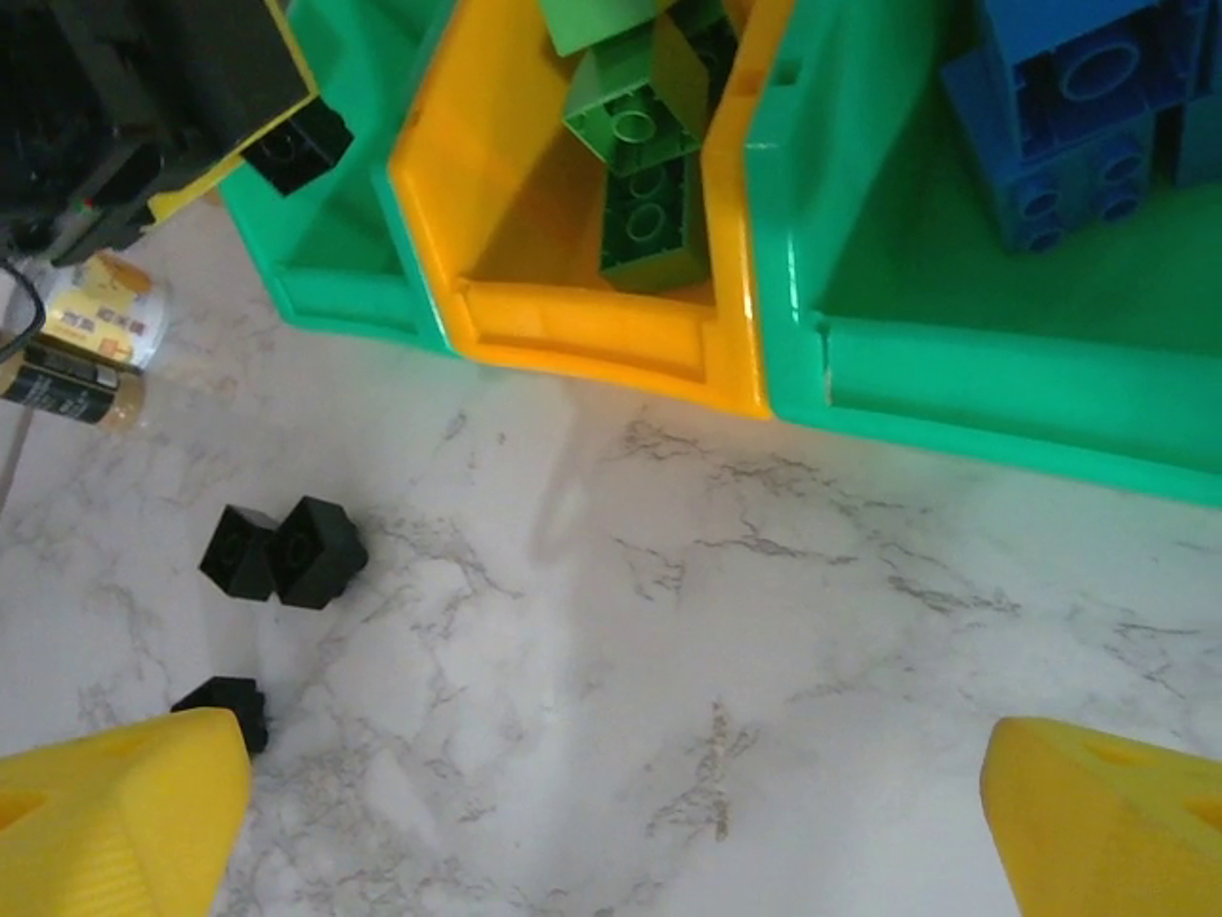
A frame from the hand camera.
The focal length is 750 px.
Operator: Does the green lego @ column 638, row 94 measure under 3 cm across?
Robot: nope
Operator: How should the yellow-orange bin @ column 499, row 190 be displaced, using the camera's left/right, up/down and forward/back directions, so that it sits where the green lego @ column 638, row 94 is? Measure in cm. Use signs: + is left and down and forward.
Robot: -4.6, -1.6, -3.4
